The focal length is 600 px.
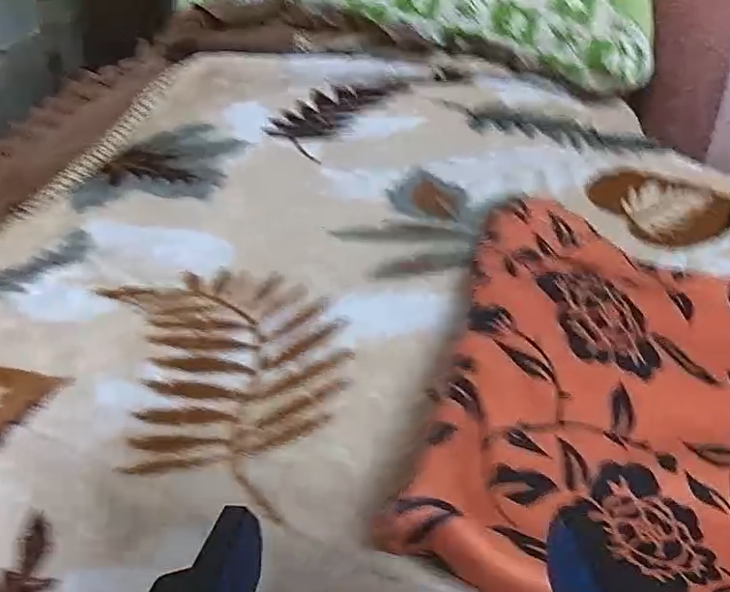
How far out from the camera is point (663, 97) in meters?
0.580

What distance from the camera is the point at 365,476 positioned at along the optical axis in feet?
0.837

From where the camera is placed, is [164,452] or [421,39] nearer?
[164,452]

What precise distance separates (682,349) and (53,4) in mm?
1043

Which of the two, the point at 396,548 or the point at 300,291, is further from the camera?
the point at 300,291

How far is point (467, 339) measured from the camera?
0.925ft

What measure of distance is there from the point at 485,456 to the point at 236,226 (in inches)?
9.81

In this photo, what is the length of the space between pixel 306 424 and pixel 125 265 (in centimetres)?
17.9

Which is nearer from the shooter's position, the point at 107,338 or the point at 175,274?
the point at 107,338

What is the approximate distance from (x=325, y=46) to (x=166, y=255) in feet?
0.989

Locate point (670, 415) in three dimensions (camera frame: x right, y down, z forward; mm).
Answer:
(156, 58, 270)

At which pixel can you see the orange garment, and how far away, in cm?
(722, 446), 25.9 cm

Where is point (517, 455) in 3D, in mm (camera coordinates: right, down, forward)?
(64, 66, 237)

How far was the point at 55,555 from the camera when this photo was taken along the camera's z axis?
220 mm

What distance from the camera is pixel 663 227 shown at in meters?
0.446

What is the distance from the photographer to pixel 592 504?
0.230 meters

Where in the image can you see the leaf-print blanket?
(171,330)

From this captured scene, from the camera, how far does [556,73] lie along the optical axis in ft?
1.766

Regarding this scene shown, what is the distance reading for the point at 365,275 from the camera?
0.368 meters
